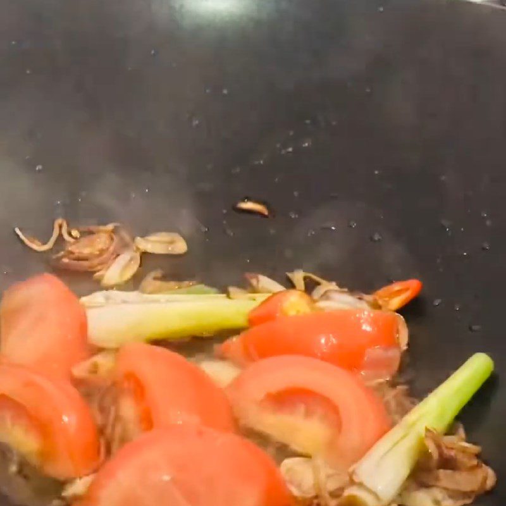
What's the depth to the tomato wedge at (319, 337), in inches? 13.7 in
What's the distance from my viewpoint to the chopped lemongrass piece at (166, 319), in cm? 36.5 cm
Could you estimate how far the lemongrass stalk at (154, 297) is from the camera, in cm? 37.5 cm
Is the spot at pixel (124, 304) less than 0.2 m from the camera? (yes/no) no
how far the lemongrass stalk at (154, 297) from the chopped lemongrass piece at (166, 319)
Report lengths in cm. 1.3 cm
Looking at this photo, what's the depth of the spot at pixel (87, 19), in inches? 15.1 in
